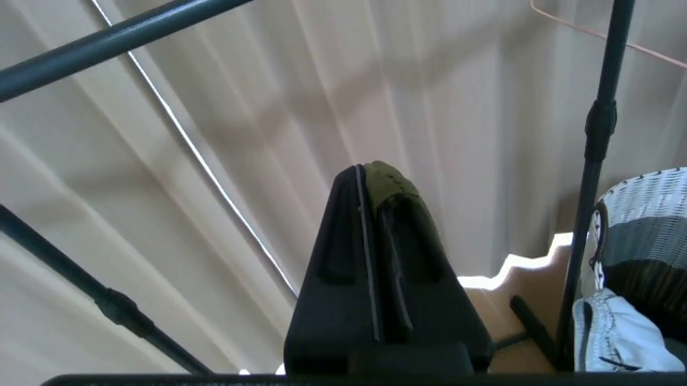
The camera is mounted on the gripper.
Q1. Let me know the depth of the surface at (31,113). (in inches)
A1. approximately 21.2 inches

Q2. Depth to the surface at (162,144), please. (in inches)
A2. approximately 24.5 inches

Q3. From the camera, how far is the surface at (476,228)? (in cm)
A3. approximately 98.0 centimetres

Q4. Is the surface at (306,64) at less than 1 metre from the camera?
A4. yes

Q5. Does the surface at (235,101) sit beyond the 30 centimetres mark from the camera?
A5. yes

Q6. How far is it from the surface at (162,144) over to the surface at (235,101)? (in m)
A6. approximately 0.151 metres

